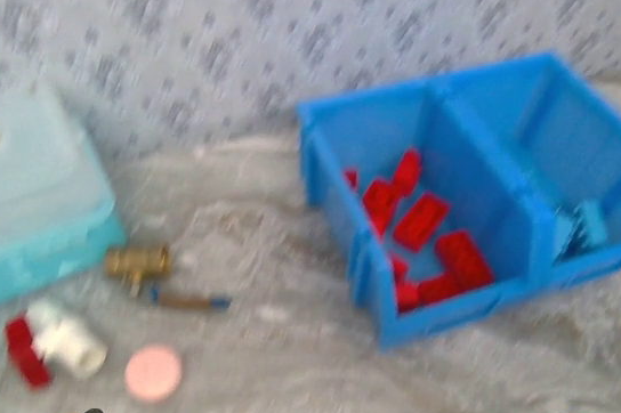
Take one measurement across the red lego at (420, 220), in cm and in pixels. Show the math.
True span ≈ 3.5 cm
Endpoints: (408, 211), (434, 231)
Apparent span = √((434 − 408)² + (231 − 211)²) = 33 px
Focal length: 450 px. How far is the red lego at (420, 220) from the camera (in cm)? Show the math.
Depth = focal length × true span / apparent span = 450 × 3.5 / 33 = 47.7 cm
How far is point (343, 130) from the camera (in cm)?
47.3
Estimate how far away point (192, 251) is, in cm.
47.9
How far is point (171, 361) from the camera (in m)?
0.39
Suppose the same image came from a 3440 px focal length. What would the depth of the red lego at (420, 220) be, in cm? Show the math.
Depth = focal length × true span / apparent span = 3440 × 3.5 / 33 = 364.8 cm
